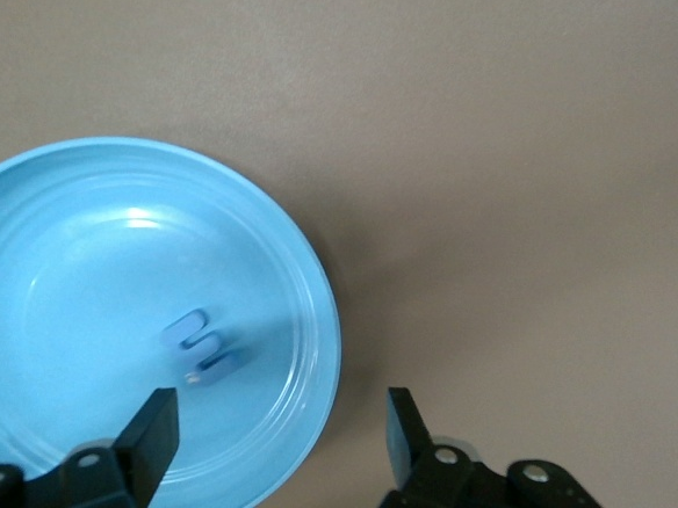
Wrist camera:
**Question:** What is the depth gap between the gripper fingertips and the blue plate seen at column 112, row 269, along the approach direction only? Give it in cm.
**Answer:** Approx. 5.5 centimeters.

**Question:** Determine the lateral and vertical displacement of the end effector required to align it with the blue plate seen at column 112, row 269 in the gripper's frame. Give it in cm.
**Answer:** Left by 8.5 centimeters and up by 4.1 centimeters.

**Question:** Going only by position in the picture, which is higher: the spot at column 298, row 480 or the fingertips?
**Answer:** The fingertips.

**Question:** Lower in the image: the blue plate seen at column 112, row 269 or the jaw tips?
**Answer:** The jaw tips.

